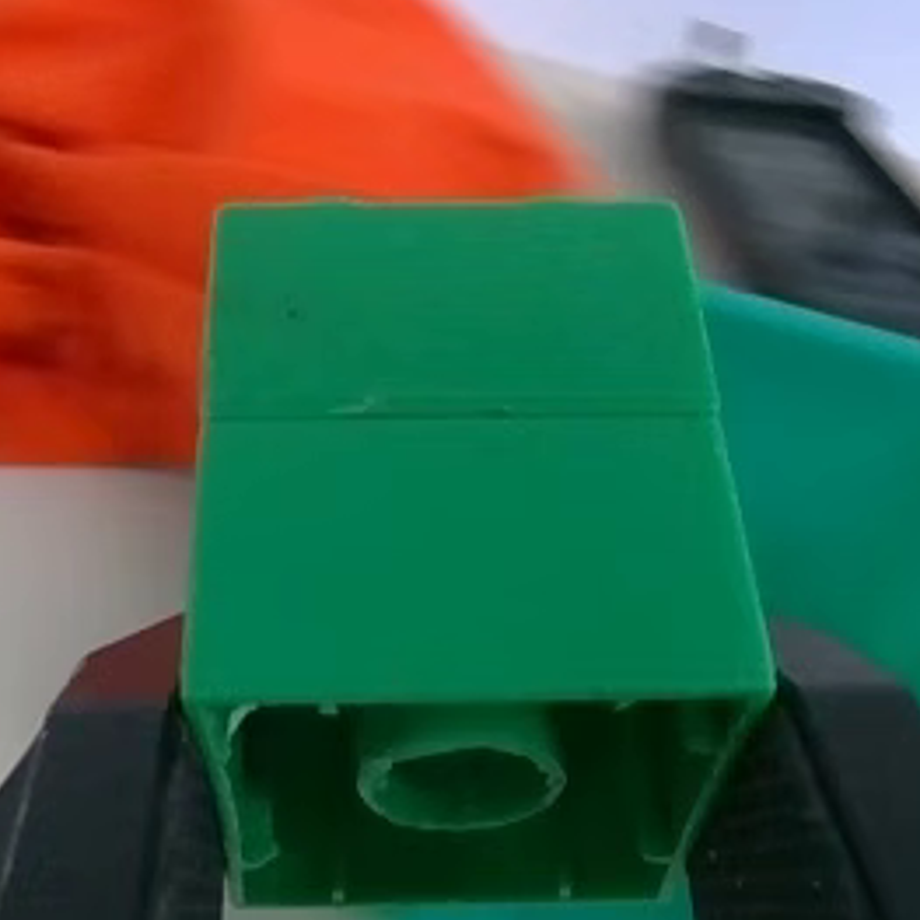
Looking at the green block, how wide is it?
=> approx. 0.033 metres
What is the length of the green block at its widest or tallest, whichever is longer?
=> approx. 0.049 metres
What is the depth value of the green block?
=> approx. 0.082 metres
